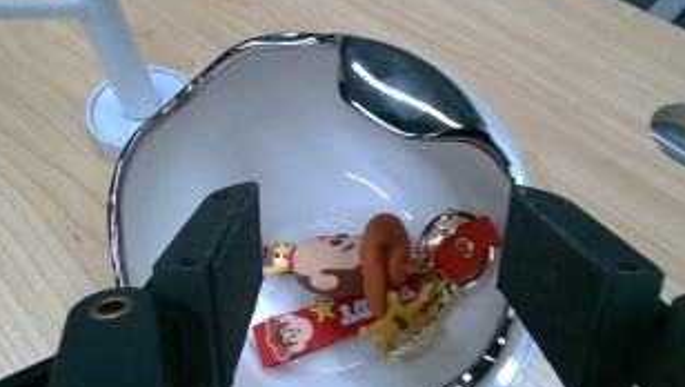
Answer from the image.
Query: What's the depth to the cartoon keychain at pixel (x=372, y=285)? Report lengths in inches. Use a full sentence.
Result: The cartoon keychain at pixel (x=372, y=285) appears at a camera distance of 6.7 in.
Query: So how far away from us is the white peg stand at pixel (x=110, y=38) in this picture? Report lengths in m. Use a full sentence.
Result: The white peg stand at pixel (x=110, y=38) appears at a camera distance of 0.215 m.
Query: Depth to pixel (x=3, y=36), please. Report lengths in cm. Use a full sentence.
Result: The range from the camera to pixel (x=3, y=36) is 30.9 cm.
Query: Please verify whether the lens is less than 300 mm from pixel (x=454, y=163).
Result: Yes.
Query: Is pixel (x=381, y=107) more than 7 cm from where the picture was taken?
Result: Yes.
